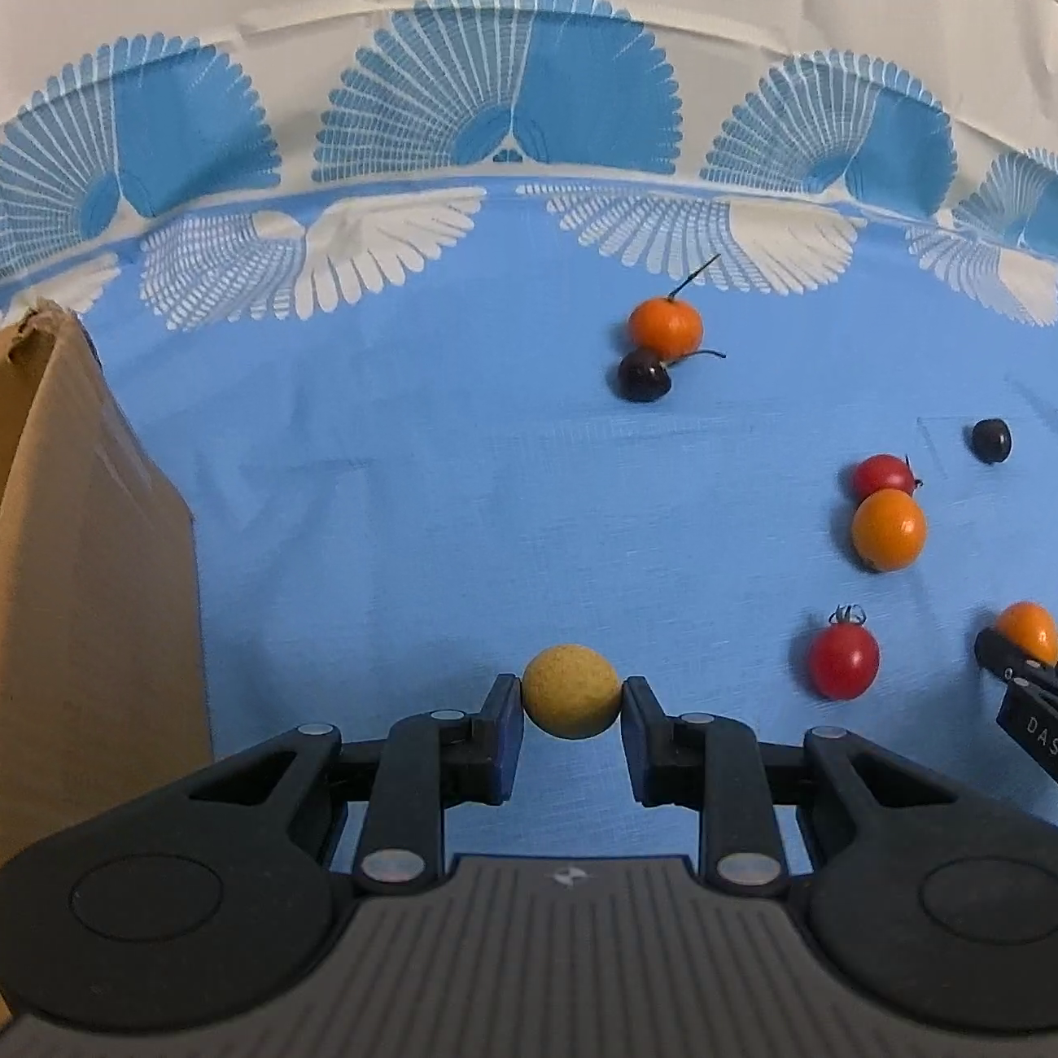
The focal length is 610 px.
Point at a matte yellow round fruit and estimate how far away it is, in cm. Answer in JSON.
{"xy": [570, 680], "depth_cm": 14.1}
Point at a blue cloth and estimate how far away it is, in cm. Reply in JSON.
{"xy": [429, 531], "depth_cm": 25.5}
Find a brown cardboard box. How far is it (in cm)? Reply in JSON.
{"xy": [62, 570], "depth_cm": 12.1}
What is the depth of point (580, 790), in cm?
20.8
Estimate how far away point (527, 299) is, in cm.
32.8
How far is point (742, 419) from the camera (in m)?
0.304
